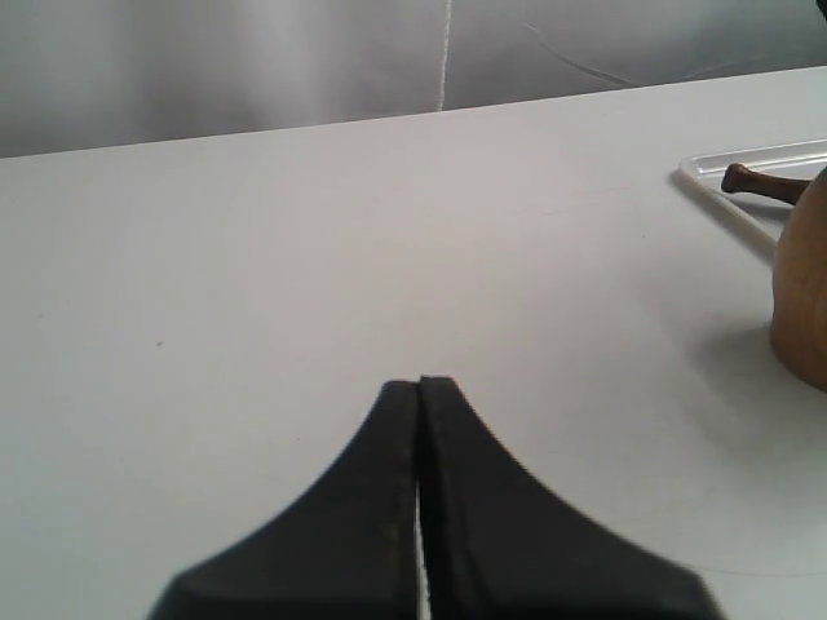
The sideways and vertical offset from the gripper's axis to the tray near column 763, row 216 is 10.0in right and 1.9in down.
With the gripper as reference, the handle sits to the right.
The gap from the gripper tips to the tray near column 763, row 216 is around 17.2in.
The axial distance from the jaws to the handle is 14.1in.
